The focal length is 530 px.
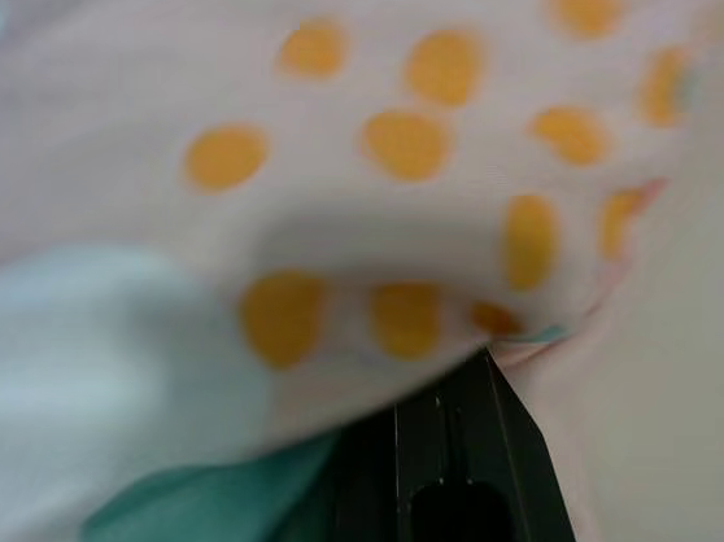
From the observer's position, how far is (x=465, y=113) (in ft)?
0.23

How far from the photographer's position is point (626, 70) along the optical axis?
3.08 inches

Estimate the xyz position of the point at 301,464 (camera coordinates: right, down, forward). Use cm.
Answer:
(-0.8, 2.5, 6.9)

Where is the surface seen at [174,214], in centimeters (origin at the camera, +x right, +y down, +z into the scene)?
(-2.5, -0.8, 7.0)

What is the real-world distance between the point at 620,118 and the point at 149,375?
0.08 meters

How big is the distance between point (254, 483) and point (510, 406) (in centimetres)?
3.5

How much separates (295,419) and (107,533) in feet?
0.10

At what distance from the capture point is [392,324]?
70 millimetres

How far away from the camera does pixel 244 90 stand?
0.07 meters

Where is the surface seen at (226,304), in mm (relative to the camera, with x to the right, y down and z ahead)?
(-17, 4, 68)

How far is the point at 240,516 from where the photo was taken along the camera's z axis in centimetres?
6.9

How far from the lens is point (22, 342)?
0.07 metres

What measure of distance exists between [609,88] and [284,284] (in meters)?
0.06

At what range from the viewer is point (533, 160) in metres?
0.07

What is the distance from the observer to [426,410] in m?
0.07

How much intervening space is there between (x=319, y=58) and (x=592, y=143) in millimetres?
41

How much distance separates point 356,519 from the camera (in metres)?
0.06
